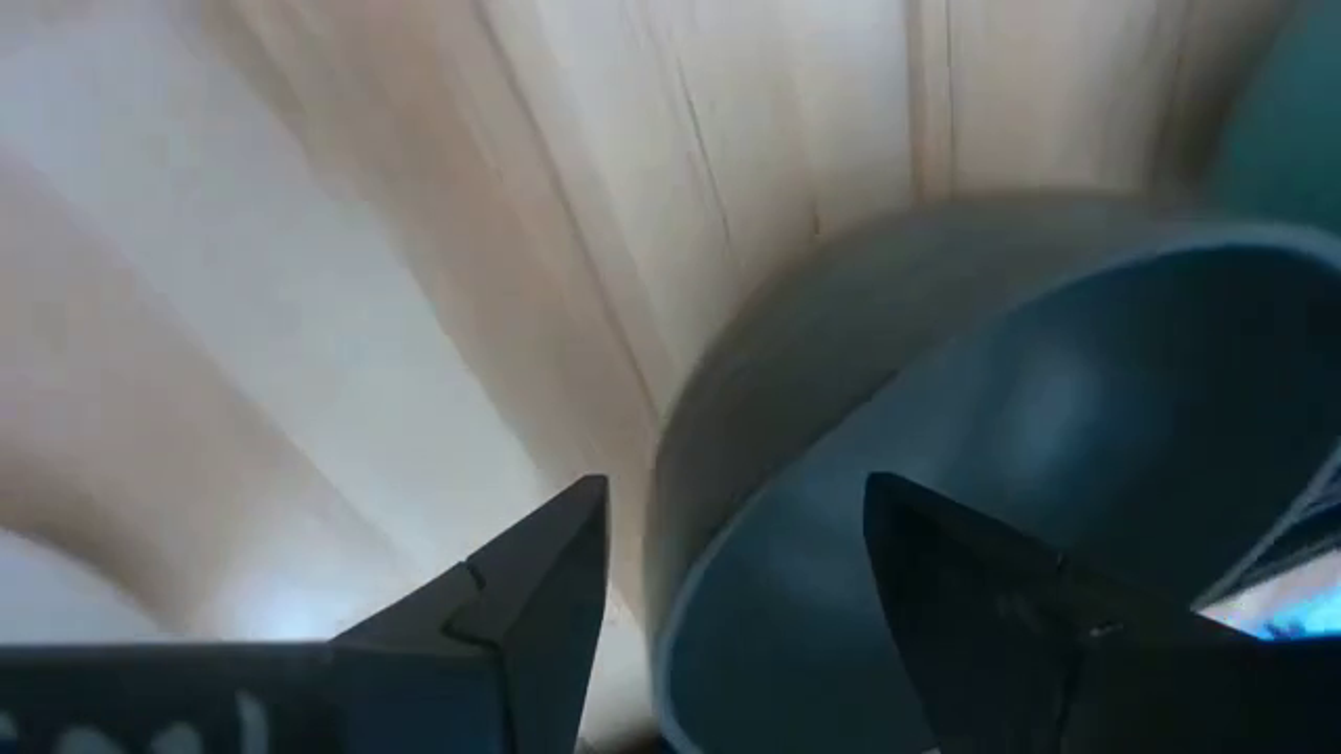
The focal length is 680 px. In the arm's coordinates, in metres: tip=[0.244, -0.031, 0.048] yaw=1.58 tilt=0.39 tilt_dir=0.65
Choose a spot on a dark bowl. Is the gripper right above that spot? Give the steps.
Dark bowl: at (985, 419)
Spot straight below the gripper: (651, 294)
Gap right in the image: about 0.092 m
Gap up in the image: about -0.044 m
Image right, in the arm's axes = (cos(yaw), sin(yaw)) = (cos(1.58), sin(1.58)) = (-0.009, 1.000)
Image up, in the arm's axes = (-sin(yaw), cos(yaw)) = (-1.000, -0.009)
Move = gap right * image right + gap up * image up = 0.092 * (-0.009, 1.000) + (-0.044) * (-1.000, -0.009) = (0.043, 0.092) m
Goal = tip + move = (0.244, -0.031) + (0.043, 0.092) = (0.287, 0.061) m
Length of the move = sqrt(0.043^2 + 0.092^2) = 0.102 m
Lined up (within 0.02 m)? 0.102 >= 0.02, so no
